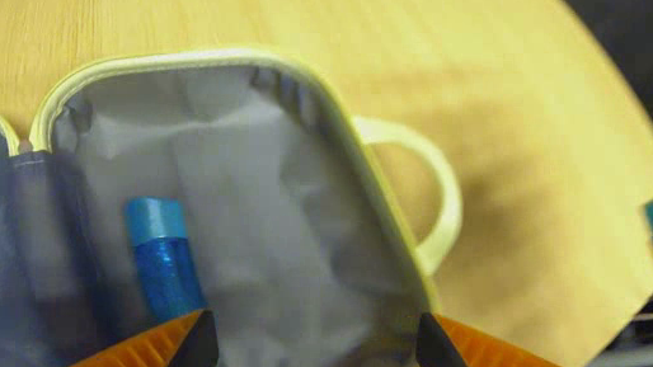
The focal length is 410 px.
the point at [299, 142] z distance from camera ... 327 mm
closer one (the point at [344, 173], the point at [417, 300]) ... the point at [417, 300]
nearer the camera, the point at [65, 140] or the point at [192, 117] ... the point at [65, 140]
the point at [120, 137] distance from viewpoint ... 295 mm
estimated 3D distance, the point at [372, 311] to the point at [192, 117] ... 225 mm
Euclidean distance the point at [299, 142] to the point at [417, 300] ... 167 mm
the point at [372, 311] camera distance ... 284 mm
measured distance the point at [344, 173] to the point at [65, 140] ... 211 mm
